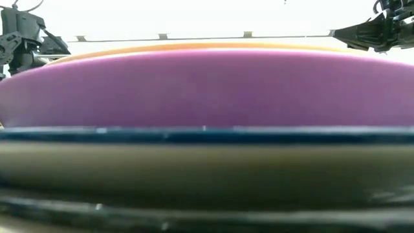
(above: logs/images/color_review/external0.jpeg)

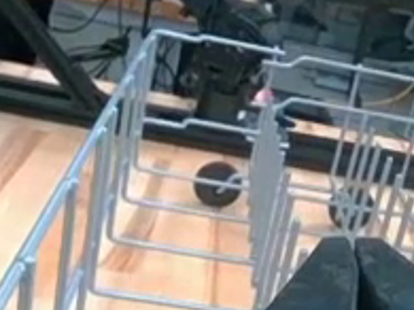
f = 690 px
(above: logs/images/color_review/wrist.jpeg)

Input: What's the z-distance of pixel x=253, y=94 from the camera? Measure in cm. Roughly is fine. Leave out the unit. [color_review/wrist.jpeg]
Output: 77
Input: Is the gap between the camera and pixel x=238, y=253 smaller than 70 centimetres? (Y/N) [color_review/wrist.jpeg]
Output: Y
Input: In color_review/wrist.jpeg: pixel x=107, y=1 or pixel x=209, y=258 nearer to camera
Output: pixel x=209, y=258
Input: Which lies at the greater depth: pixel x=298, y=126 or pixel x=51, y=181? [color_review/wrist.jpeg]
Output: pixel x=298, y=126
